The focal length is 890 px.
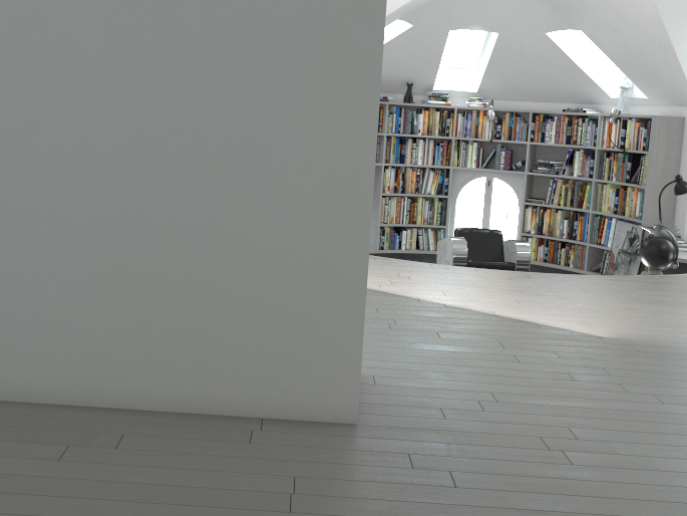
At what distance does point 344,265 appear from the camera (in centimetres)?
337

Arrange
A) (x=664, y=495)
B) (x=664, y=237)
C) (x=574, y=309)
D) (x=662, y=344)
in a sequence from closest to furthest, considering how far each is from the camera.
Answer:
(x=664, y=495), (x=662, y=344), (x=574, y=309), (x=664, y=237)

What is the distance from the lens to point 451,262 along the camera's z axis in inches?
366

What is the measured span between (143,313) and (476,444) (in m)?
1.33

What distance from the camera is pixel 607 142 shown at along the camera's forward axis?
34.7 ft

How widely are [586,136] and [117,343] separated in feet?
28.0

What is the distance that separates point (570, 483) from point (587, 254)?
8119 millimetres

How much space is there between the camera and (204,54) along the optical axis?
127 inches

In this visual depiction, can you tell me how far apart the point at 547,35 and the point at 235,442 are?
812cm

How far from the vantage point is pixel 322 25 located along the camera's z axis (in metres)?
3.22

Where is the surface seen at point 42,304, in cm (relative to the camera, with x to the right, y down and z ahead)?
(-115, 18, 334)

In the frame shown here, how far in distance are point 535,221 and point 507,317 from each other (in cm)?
601

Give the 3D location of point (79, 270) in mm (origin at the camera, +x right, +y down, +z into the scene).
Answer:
(-1002, 49, 3331)

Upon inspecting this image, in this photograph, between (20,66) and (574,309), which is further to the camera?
(574,309)

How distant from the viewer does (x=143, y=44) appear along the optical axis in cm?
320

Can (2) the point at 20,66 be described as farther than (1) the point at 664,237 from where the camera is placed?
No

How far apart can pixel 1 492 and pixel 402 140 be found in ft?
30.2

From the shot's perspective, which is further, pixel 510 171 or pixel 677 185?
pixel 510 171

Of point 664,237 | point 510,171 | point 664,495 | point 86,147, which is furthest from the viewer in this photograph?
point 510,171

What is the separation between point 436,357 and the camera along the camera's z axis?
4512 mm

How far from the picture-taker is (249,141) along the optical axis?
3.28 metres

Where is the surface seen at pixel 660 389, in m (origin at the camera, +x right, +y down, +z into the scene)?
(1.46, 0.60, 4.28)

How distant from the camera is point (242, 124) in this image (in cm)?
327
